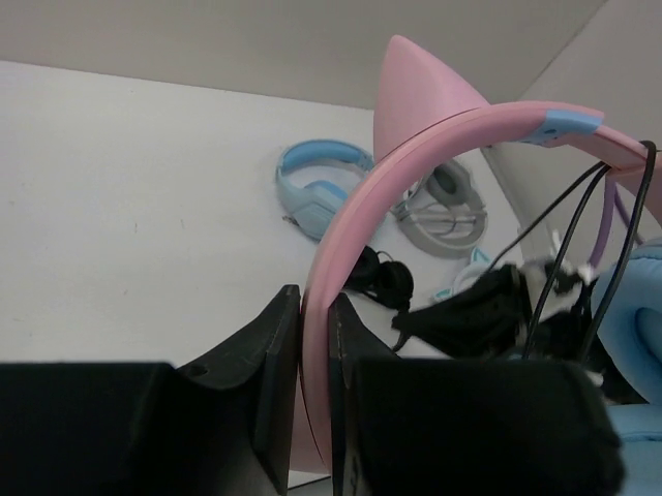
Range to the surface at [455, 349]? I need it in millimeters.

415 mm from the camera.

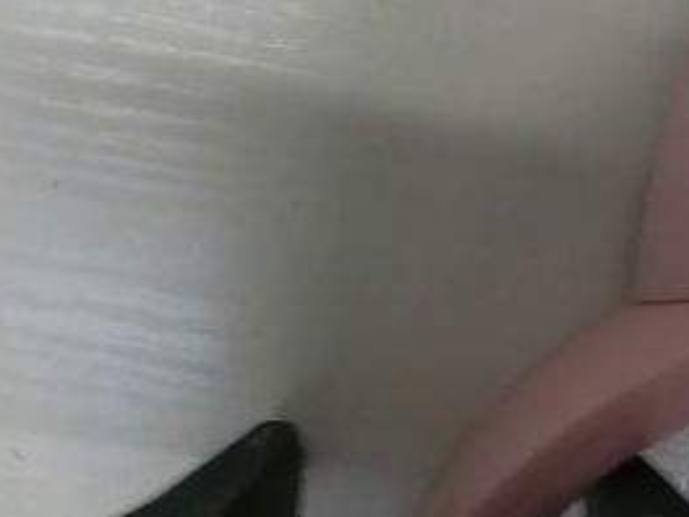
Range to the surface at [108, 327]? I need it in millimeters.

146 mm from the camera.

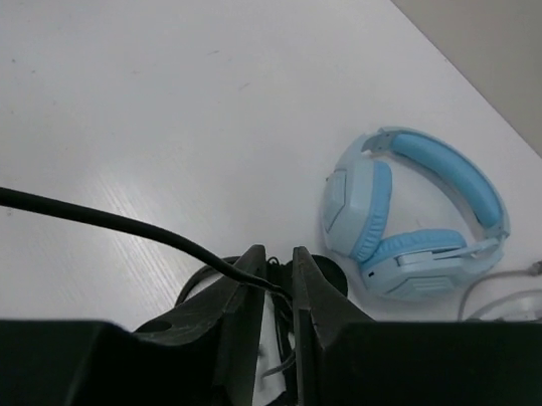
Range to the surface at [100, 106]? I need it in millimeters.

461 mm from the camera.

